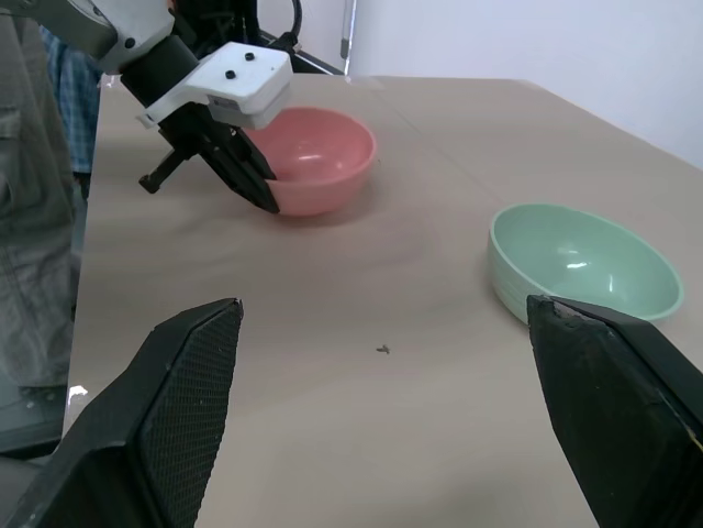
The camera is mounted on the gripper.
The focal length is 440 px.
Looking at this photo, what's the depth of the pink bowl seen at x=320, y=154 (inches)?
17 inches or so.

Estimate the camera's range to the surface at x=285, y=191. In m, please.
About 0.34 metres from the camera.

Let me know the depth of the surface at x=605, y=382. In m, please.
Maybe 0.07 metres.

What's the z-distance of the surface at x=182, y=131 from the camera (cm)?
Roughly 31 centimetres from the viewpoint.

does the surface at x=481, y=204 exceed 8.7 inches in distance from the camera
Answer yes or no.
Yes

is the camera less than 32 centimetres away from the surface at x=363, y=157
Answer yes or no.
No

